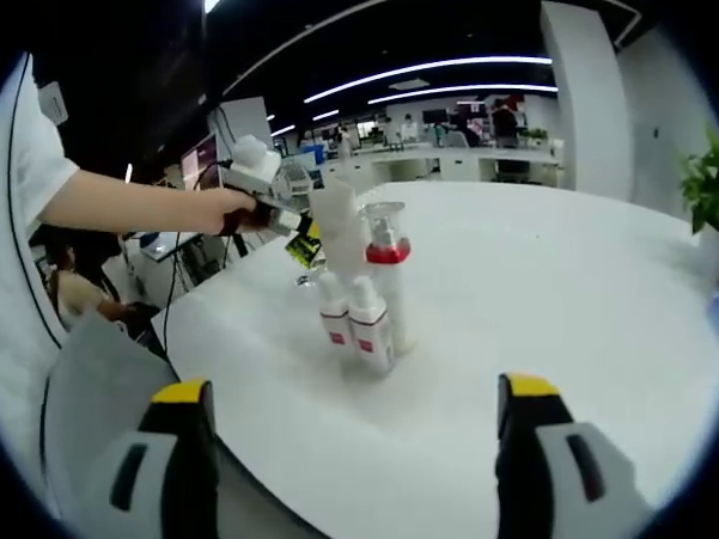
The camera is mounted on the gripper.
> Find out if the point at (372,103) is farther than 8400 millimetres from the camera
No
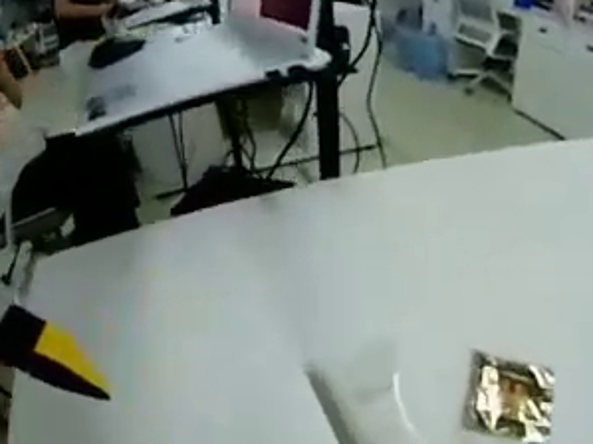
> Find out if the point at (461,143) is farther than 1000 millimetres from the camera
Yes
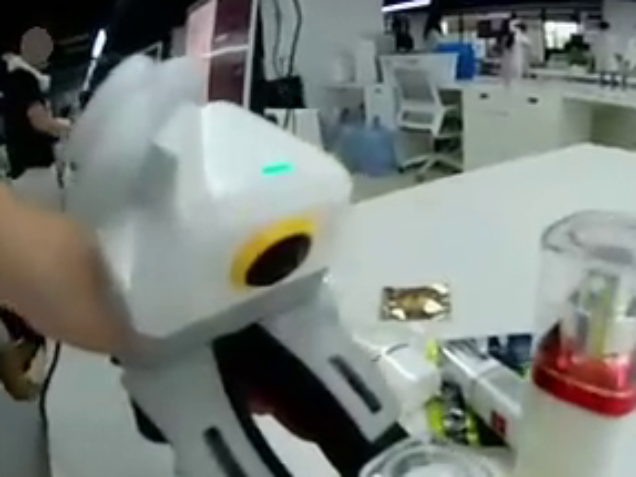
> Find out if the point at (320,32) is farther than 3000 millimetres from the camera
Yes
